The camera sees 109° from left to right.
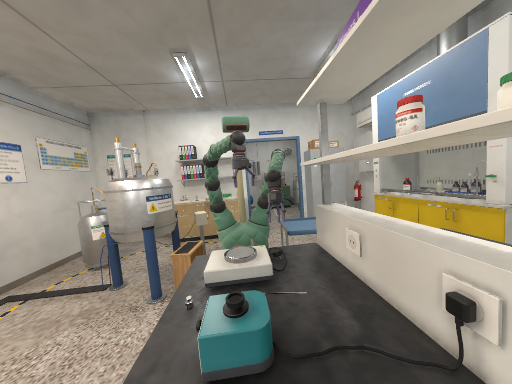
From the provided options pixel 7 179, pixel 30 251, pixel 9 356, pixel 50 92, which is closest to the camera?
pixel 9 356

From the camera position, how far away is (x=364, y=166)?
13.425 feet

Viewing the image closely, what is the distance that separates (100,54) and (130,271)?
3.009m

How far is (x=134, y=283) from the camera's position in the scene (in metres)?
2.412

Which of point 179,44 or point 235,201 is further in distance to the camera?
point 235,201

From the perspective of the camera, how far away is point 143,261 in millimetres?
3101

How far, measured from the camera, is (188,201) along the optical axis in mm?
3948

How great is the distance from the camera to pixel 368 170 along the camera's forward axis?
397.6 cm

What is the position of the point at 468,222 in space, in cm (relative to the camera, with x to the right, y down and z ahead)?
(208.1, 29.9, 178.8)

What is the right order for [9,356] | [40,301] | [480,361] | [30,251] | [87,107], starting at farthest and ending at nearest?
[87,107], [30,251], [40,301], [9,356], [480,361]

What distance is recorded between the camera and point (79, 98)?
3.416 meters

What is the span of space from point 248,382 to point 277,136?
448.7 cm

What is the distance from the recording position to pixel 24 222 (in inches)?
107.42

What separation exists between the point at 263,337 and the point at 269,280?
342 mm

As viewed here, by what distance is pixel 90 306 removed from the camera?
2.005 meters

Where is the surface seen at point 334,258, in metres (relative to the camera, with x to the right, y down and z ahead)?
(0.360, 0.305, 0.838)

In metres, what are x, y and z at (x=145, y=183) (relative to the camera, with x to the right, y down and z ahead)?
(-1.233, -0.095, 2.038)

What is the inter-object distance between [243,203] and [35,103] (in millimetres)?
4186

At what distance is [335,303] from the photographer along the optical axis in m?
0.552

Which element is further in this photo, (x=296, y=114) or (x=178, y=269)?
(x=296, y=114)

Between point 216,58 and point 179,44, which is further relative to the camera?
point 216,58

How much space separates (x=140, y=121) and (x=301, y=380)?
508.8 centimetres

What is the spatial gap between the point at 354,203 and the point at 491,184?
3.216 m
